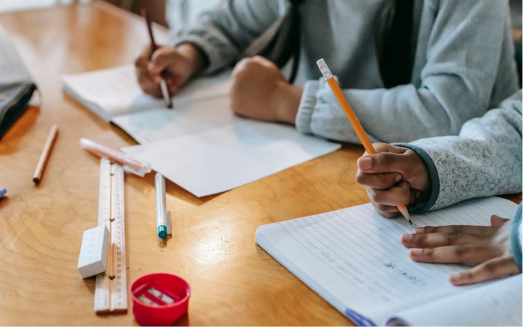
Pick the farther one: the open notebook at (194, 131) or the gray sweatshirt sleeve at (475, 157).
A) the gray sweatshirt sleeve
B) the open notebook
B)
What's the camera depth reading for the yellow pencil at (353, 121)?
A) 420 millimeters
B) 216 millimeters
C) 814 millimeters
C)
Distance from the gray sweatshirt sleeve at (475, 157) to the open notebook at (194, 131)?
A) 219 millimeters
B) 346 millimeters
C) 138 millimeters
B)
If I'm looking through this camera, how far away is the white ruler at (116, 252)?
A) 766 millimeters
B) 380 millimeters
A)
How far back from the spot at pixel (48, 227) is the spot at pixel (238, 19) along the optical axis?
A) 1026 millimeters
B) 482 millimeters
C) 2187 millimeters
B)
